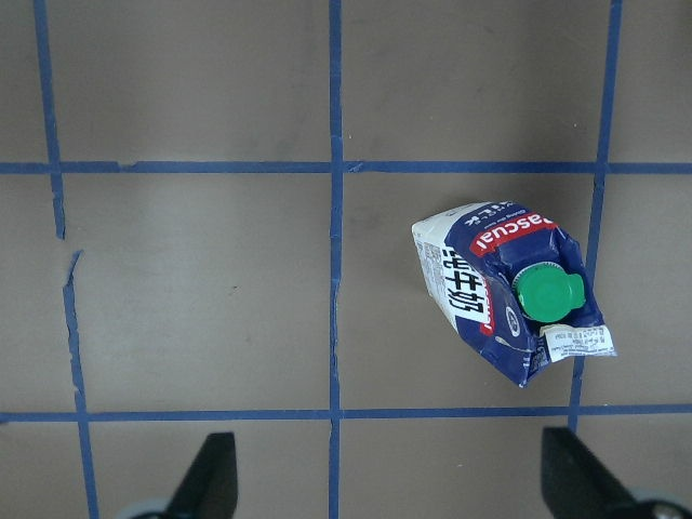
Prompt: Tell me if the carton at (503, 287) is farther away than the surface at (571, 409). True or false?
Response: false

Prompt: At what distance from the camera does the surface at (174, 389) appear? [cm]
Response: about 48.5 centimeters

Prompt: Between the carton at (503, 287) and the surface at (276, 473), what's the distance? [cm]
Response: about 34.3 centimeters

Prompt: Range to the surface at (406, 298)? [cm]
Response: about 47.2 centimeters

